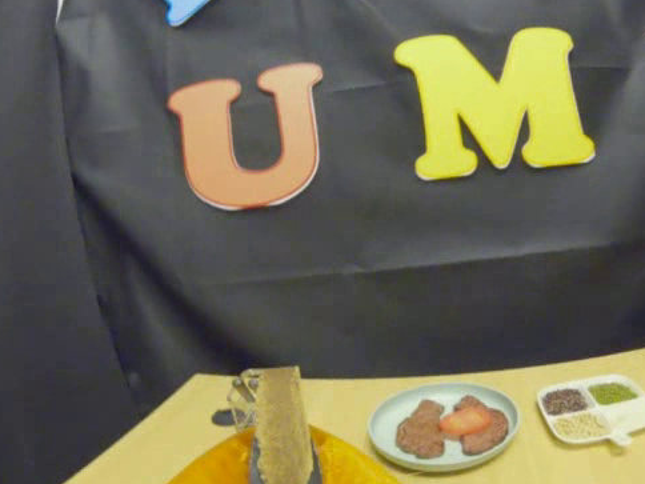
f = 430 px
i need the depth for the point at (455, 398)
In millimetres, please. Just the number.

564

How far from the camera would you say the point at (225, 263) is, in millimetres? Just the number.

822

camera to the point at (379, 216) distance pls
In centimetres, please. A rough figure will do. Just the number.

77

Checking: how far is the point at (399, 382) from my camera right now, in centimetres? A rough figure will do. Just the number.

68

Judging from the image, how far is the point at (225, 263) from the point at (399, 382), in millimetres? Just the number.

413

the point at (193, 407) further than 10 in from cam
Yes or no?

yes

